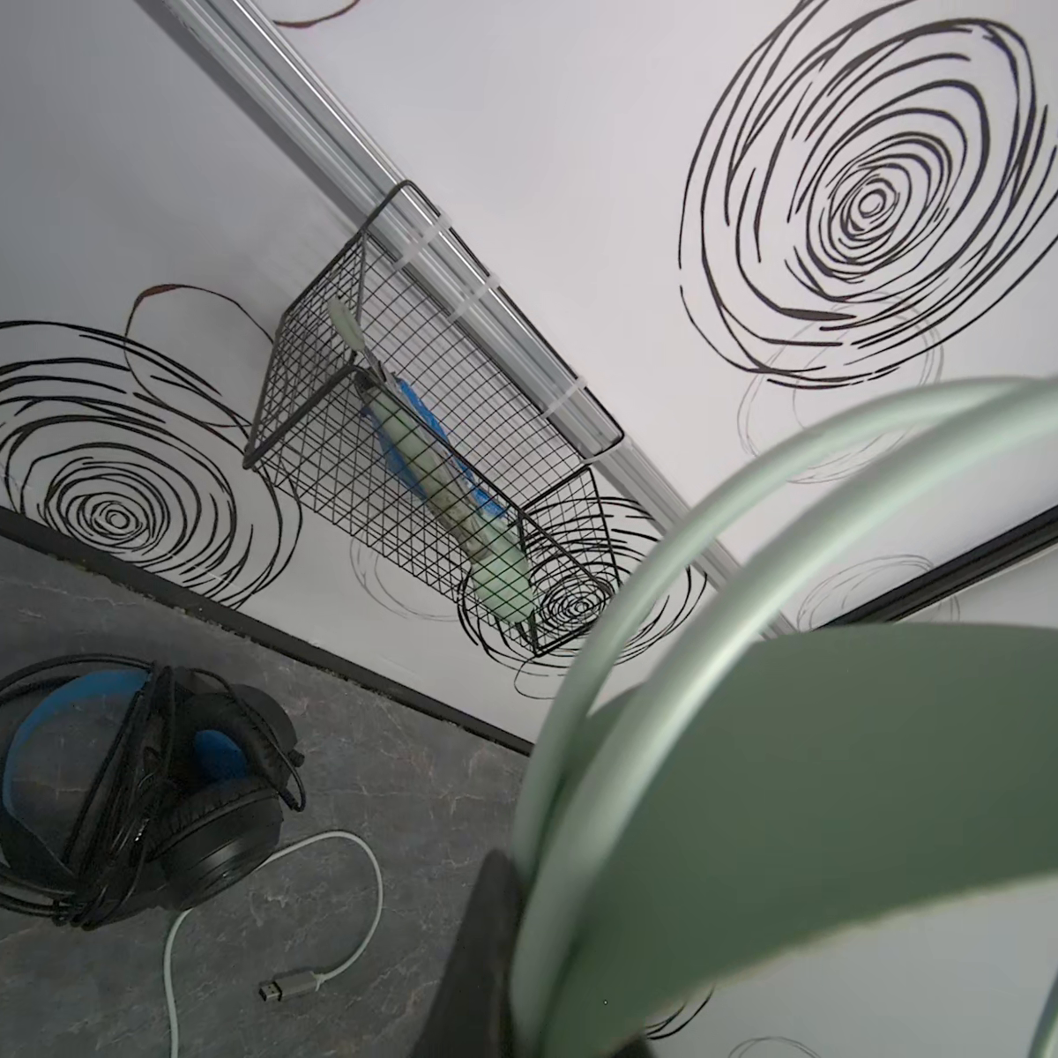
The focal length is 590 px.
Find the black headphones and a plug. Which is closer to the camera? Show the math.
Black headphones: pixel (178, 821), depth ≈ 41.3 cm
Plug: pixel (301, 982), depth ≈ 49.8 cm
Comparison: 41.3 < 49.8
Closer to the camera: black headphones
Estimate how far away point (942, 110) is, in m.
0.407
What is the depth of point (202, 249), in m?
0.418
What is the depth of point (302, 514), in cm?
59.6
